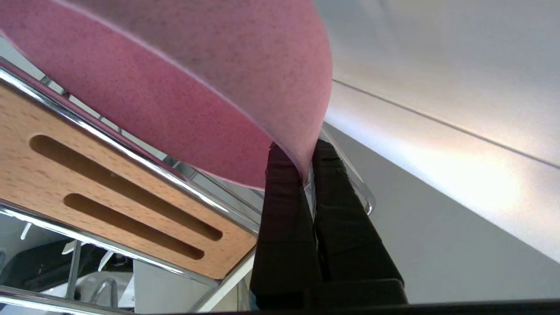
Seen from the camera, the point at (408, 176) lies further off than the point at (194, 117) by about 46.8 cm.
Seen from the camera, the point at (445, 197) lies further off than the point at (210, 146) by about 39.5 cm.
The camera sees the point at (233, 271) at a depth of 23.1 cm.
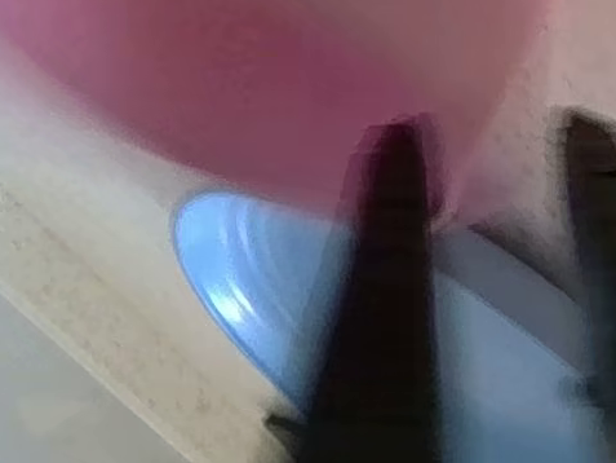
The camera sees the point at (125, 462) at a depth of 59.8 cm.
